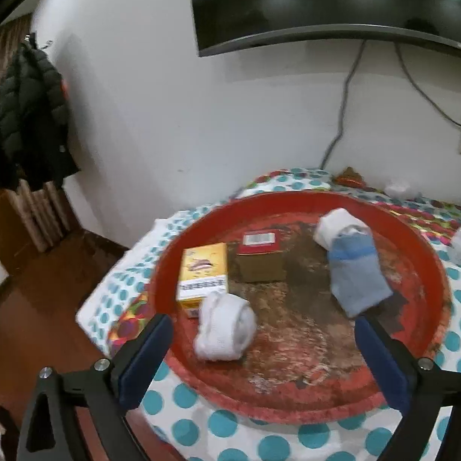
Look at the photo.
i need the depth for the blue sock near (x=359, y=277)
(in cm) 19.5 centimetres
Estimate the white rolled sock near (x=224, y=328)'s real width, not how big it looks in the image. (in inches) 1.9 inches
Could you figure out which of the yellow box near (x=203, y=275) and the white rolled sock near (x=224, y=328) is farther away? the yellow box
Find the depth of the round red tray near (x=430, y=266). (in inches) 8.4 inches
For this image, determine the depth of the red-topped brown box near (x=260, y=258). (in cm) 23.9 centimetres
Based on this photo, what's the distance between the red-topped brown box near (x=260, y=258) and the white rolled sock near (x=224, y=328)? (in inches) 3.6 inches
